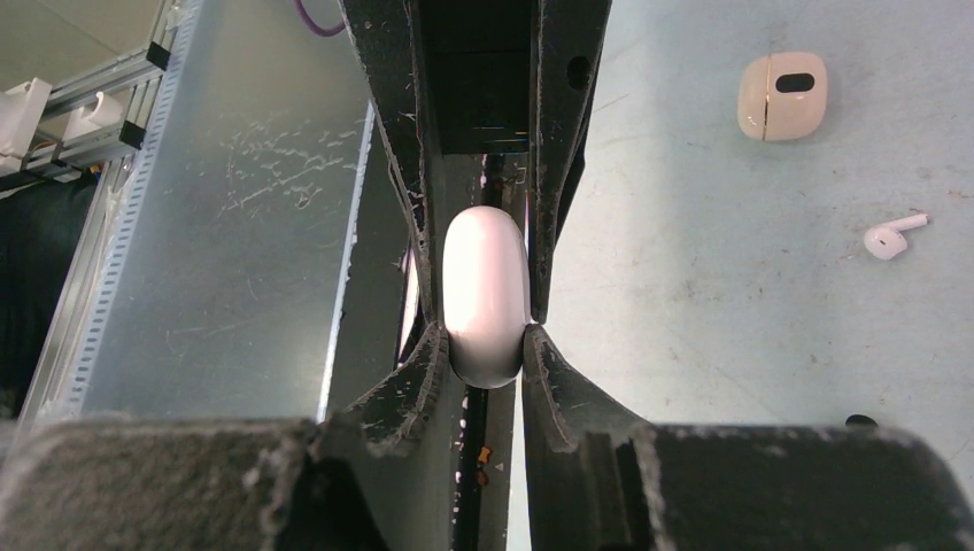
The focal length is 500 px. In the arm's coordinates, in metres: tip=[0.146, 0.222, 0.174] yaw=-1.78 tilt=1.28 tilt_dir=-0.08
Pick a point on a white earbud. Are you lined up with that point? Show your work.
White earbud: pixel (883, 240)
Spot straight below the gripper: (488, 335)
Gap right in the image: about 0.147 m
Gap up in the image: about 0.067 m
Image right, in the arm's axes = (cos(yaw), sin(yaw)) = (cos(-1.78), sin(-1.78)) = (-0.208, -0.978)
Image up, in the arm's axes = (-sin(yaw), cos(yaw)) = (0.978, -0.208)
Move = gap right * image right + gap up * image up = 0.147 * (-0.208, -0.978) + 0.067 * (0.978, -0.208) = (0.035, -0.158) m
New position = tip + move = (0.146, 0.222) + (0.035, -0.158) = (0.181, 0.064) m
Distance to move = sqrt(0.035^2 + (-0.158)^2) = 0.162 m
Lined up (within 0.02 m)? 0.162 >= 0.02, so no
